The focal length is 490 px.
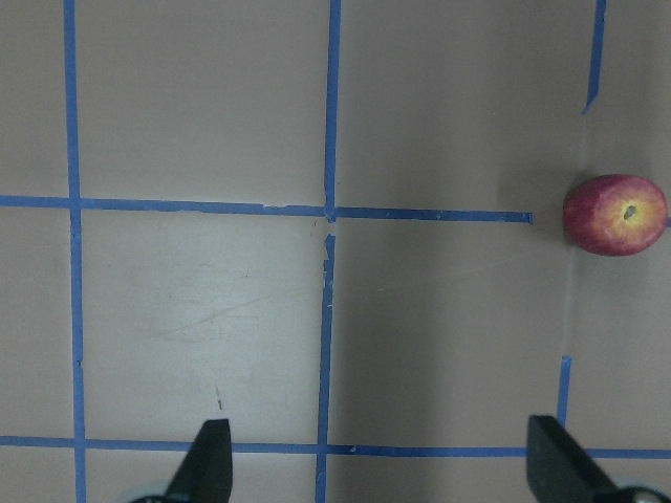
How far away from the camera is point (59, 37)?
17.25 inches

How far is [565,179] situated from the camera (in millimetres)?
464

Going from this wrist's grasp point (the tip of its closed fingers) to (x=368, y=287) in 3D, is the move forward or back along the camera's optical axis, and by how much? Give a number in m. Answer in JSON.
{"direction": "forward", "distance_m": 0.313}

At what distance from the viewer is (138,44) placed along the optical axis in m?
0.441

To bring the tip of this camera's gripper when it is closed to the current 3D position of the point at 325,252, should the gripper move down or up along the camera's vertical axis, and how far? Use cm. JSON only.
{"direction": "up", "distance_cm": 5.9}

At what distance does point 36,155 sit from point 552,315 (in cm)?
51.5

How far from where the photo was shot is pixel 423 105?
0.453 metres

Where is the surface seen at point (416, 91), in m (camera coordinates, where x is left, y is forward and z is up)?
(-0.073, 0.451, 0.150)

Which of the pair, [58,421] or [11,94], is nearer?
[11,94]

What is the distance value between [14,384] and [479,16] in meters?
0.567

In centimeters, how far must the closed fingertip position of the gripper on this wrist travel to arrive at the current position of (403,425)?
35.4

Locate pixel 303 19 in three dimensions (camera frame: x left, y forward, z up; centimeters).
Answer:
(3.2, 44.1, 21.3)

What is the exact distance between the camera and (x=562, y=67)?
45.1 centimetres

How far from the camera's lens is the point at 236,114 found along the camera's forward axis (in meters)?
0.450

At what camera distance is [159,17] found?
1.438 feet

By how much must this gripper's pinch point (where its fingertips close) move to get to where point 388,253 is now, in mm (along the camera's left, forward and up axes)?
(-36, 309, 58)

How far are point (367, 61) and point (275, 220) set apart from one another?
0.558ft

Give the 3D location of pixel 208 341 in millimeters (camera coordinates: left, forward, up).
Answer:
(127, 476, -86)

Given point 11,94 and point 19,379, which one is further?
point 19,379

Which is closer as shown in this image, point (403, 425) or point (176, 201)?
point (176, 201)

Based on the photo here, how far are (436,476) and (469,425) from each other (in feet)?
0.205

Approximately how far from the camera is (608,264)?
475mm

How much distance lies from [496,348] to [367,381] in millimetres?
132

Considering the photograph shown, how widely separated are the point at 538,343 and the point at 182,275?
0.355 m

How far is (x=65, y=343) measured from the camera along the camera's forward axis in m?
0.473
